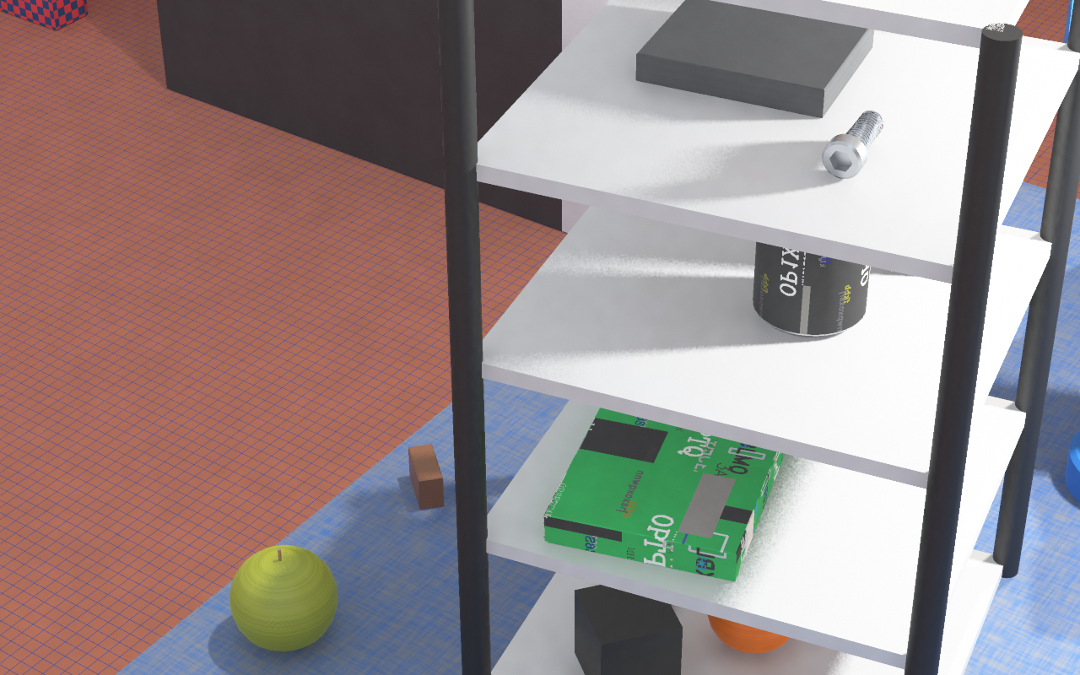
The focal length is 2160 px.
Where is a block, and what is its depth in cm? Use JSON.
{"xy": [426, 477], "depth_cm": 171.1}
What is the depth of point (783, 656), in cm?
156.6
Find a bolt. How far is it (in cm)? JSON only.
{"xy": [852, 146], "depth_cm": 125.5}
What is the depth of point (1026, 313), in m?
1.952
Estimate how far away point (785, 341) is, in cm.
138.7
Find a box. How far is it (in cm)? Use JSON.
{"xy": [754, 56], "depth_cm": 135.7}
